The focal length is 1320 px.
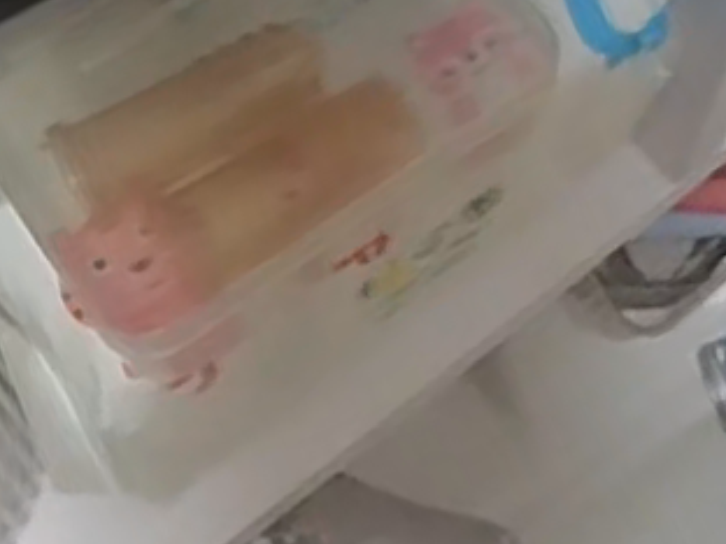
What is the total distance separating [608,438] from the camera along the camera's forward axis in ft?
2.390

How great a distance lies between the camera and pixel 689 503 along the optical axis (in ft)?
2.356

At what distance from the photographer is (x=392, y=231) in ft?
0.896

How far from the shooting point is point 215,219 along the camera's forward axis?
0.248 m

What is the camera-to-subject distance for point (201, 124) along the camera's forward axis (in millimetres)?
247

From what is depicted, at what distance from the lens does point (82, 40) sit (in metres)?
0.264

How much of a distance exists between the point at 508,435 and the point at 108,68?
0.469 meters

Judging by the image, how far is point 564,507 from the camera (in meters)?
0.738

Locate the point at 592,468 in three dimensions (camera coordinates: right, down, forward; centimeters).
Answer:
(12.2, 10.4, 73.3)

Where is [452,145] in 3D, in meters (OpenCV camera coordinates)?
(0.018, -0.026, 0.268)

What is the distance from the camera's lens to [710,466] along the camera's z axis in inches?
28.02

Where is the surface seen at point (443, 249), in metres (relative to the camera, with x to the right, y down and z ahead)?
(0.018, -0.005, 0.300)

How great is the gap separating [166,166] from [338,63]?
0.042m

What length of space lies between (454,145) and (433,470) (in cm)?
43.9

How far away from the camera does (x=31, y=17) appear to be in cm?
26.3
